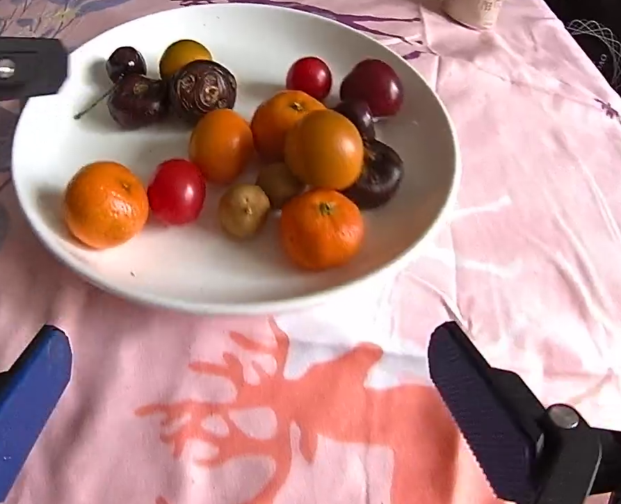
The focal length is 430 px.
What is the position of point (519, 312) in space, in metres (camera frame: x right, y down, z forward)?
(0.113, 0.035, 0.211)

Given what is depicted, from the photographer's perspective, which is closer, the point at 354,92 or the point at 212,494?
the point at 212,494

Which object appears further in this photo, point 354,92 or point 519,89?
point 519,89

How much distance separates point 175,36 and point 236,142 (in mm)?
142

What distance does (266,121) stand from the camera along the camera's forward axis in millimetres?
217

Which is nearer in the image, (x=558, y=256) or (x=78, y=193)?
(x=78, y=193)

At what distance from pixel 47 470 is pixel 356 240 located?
170mm

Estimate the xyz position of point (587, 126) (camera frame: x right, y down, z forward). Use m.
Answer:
(0.253, -0.102, 0.313)

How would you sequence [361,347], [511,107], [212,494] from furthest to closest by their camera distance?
[511,107]
[361,347]
[212,494]

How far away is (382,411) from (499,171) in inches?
7.09

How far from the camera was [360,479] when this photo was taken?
16.1cm

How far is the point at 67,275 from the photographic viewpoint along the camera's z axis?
0.623 ft

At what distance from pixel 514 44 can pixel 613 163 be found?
0.182 metres

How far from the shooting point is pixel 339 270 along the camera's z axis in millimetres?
191

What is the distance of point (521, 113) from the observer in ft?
1.014

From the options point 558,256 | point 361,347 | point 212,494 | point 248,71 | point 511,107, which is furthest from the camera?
point 511,107

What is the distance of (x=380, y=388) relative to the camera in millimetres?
184

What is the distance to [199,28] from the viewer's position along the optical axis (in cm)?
28.4

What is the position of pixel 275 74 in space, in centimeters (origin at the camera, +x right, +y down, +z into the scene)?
(-2.3, -12.7, 28.6)

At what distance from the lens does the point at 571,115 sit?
0.319 metres

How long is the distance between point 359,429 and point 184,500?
0.257 feet

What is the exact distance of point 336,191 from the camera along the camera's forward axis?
0.200 m

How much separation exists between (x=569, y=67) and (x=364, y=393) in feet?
1.345
